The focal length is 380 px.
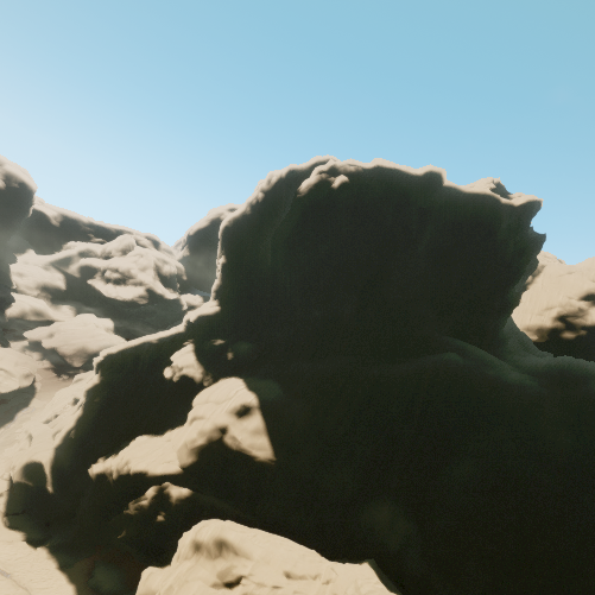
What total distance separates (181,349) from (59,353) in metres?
41.2

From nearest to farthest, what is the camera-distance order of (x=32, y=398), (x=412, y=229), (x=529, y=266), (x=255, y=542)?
(x=255, y=542)
(x=412, y=229)
(x=529, y=266)
(x=32, y=398)

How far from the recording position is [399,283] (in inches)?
1595

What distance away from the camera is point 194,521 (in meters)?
28.2

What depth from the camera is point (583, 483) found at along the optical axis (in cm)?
2554

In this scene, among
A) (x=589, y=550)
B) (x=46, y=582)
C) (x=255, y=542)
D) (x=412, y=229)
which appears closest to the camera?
(x=255, y=542)

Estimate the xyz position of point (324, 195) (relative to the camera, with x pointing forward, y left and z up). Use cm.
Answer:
(3800, -261, 998)

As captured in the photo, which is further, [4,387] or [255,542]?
[4,387]

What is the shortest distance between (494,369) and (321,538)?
2111cm

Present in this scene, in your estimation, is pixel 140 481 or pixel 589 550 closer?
pixel 589 550

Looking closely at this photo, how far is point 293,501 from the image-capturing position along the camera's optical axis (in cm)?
2870

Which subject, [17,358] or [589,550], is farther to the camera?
[17,358]

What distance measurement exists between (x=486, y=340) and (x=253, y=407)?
1039 inches

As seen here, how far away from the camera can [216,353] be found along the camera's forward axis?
1525 inches

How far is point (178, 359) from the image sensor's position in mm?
37646

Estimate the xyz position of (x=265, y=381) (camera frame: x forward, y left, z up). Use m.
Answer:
(35.55, 3.08, -8.02)

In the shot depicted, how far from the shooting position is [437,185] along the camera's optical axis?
4084 cm

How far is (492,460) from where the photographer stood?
27809 mm

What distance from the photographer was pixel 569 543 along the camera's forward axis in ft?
78.1

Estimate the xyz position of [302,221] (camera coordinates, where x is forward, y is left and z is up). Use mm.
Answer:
(37535, -395, 7361)

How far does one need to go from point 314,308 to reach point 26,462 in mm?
33478

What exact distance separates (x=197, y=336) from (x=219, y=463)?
14946 millimetres

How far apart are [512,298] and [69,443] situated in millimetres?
49109
